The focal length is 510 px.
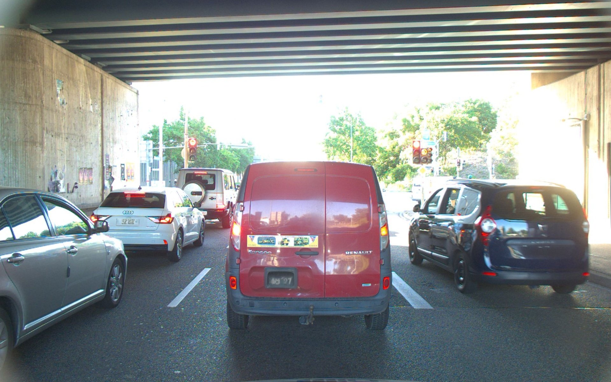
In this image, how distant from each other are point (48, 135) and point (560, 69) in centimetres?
1618

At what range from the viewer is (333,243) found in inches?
199

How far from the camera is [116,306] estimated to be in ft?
20.8

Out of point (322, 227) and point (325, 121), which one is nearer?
point (322, 227)

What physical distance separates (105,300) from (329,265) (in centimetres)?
288

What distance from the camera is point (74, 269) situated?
4.98 m

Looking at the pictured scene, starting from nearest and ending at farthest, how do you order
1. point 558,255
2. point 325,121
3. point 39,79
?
point 558,255, point 39,79, point 325,121

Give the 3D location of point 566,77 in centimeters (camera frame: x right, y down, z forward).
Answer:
(943, -388, 1890)

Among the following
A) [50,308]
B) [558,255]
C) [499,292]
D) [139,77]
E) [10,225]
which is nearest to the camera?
[10,225]

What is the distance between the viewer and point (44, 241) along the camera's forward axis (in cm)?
459

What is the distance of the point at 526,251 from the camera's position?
6.60 metres

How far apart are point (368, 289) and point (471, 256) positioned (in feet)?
9.06

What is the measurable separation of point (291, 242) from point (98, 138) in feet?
41.9

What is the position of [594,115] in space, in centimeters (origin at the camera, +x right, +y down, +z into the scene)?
(830, -203, 1501)

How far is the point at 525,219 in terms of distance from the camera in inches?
262

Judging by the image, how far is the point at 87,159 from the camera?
49.8 ft

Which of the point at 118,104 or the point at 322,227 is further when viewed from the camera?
the point at 118,104

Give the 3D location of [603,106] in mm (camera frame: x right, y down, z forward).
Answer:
(8366, -2211, 14653)

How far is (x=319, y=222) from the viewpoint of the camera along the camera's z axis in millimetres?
5046

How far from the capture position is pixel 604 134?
14.6 m

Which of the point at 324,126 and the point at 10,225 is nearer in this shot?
the point at 10,225

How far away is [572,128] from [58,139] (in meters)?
14.9

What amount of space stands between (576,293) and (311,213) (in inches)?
177
